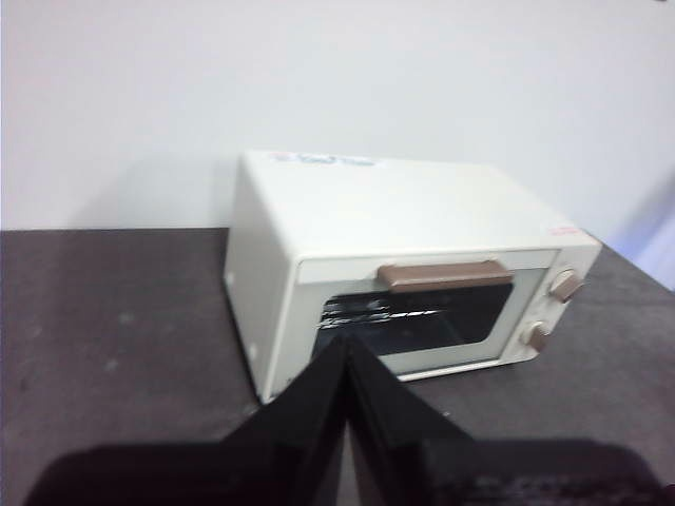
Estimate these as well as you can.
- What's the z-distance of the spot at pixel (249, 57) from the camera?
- 64.5 cm.
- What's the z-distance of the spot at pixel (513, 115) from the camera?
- 87.6 cm.
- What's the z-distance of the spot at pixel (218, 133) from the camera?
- 69.0 cm.
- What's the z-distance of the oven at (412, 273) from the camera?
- 41.4 cm.
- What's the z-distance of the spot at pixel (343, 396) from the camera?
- 11.2 cm.
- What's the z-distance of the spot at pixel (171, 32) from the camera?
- 59.4 cm.
